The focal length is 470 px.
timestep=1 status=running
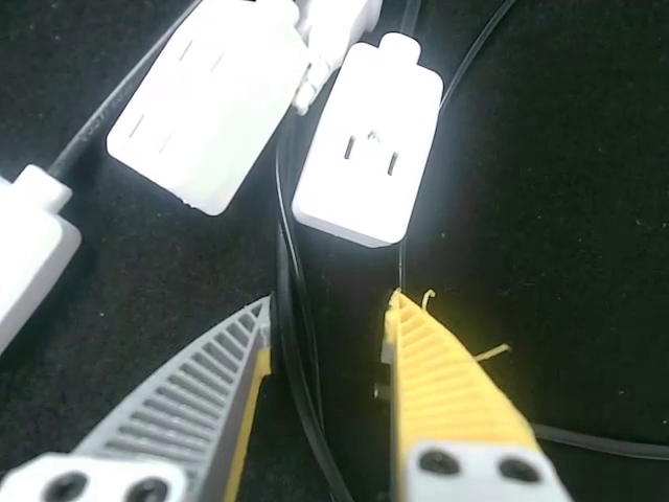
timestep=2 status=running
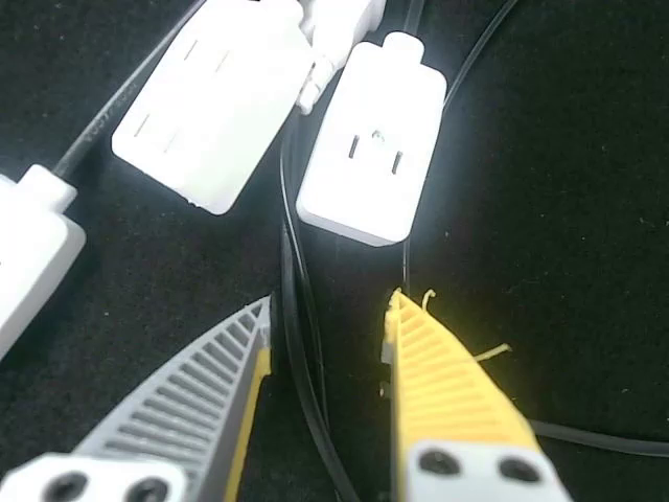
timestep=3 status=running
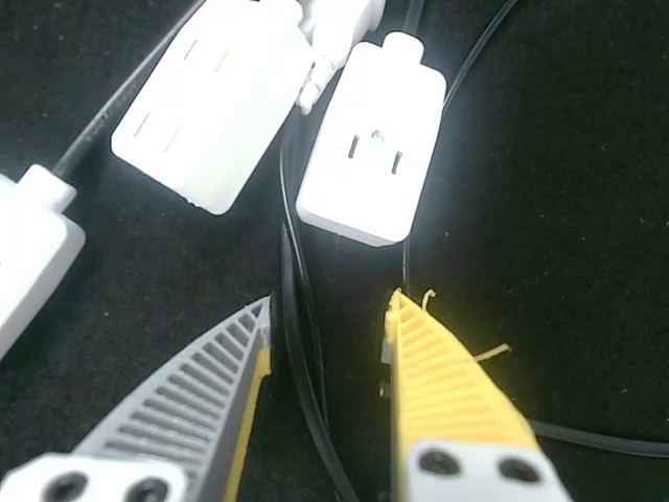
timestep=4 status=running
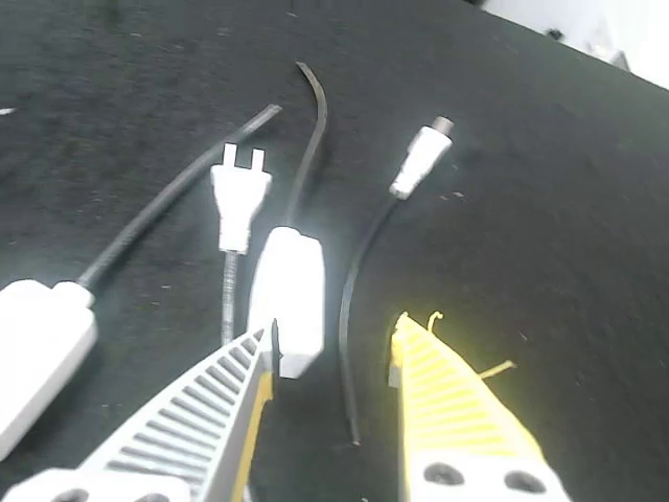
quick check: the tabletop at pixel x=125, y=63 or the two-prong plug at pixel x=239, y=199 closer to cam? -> the two-prong plug
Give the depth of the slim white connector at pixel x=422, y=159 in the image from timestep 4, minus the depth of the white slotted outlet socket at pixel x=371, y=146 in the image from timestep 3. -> 13.3 cm
